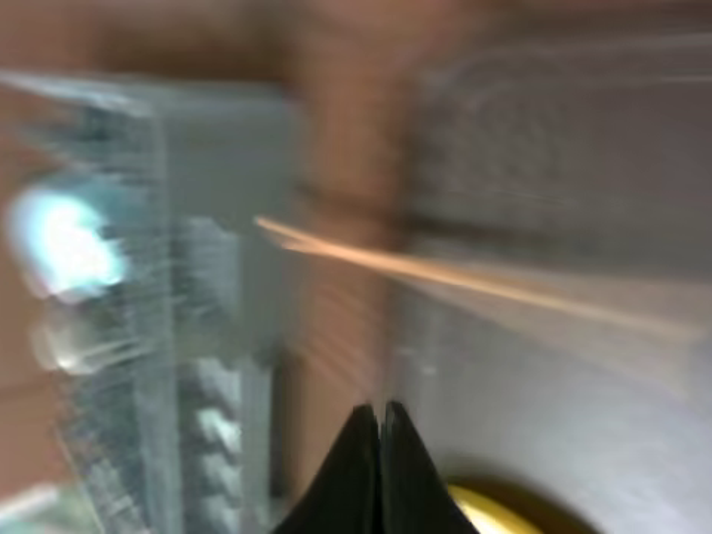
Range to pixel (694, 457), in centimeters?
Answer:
roughly 17 cm
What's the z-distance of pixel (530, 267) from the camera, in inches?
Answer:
roughly 8 in
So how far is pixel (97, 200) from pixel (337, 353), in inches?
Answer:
roughly 11 in
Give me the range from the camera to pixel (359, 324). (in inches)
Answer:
roughly 12 in
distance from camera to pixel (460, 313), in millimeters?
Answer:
roughly 237 mm
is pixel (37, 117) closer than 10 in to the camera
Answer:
no
